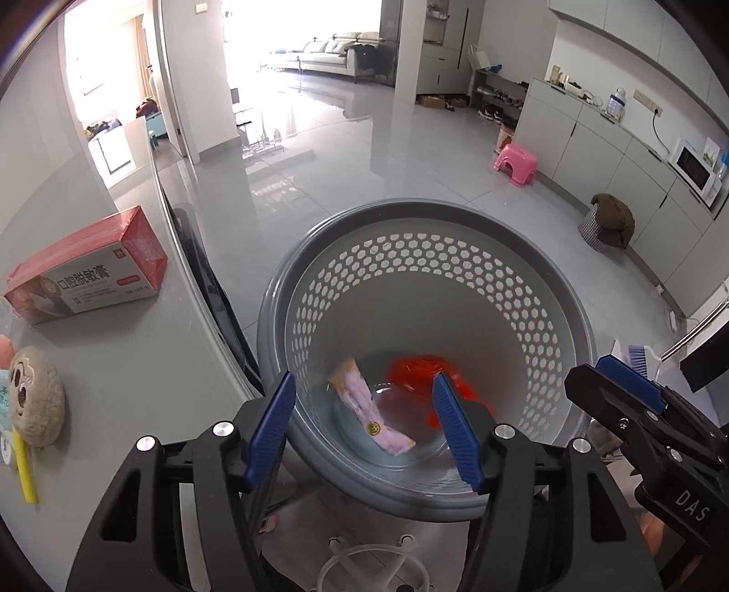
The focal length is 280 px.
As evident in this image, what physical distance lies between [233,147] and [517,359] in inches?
95.81

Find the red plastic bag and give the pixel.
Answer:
[423, 371]

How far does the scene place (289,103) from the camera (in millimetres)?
2596

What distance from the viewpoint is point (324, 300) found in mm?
268

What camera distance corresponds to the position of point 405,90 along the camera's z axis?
2.642 metres

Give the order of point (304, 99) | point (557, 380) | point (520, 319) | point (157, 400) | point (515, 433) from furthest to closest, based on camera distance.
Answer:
point (304, 99)
point (520, 319)
point (557, 380)
point (157, 400)
point (515, 433)

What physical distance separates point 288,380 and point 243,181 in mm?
1817

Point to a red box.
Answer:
(91,269)

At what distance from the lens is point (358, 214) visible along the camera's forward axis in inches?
9.30

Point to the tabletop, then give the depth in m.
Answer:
(136, 364), 0.127 m

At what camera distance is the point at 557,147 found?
148.9 centimetres

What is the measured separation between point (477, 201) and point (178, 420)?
174.3 cm

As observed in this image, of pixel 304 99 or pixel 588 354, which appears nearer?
pixel 588 354

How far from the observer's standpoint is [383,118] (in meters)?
2.281

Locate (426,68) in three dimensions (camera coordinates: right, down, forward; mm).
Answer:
(726, -2767, 2337)

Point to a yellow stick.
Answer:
(23, 469)

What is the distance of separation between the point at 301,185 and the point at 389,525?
66.00 inches

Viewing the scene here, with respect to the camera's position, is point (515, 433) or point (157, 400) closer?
point (515, 433)

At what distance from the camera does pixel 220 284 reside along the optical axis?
1.081 m

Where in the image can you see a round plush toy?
[33,401]

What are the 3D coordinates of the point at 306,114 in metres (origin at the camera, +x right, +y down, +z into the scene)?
(-0.583, -1.919, 2.309)

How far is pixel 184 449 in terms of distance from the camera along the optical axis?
0.219 ft

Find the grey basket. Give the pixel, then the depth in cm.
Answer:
[565, 291], 20.6 cm
